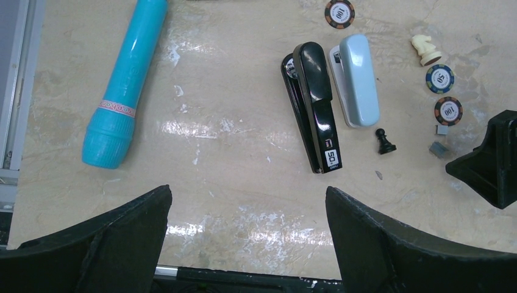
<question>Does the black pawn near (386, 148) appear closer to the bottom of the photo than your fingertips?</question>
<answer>no</answer>
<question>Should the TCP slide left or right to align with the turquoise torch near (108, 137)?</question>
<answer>left</answer>
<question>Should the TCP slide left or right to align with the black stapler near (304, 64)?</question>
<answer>right</answer>
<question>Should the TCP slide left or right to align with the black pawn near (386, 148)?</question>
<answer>right</answer>
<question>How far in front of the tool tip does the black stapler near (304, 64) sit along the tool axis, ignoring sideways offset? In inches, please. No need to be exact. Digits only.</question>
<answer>6</answer>
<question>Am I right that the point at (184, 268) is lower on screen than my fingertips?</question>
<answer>yes</answer>
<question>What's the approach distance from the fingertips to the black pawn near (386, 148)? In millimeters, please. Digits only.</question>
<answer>138</answer>
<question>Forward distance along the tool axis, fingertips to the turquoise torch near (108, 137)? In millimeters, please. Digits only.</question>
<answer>108</answer>
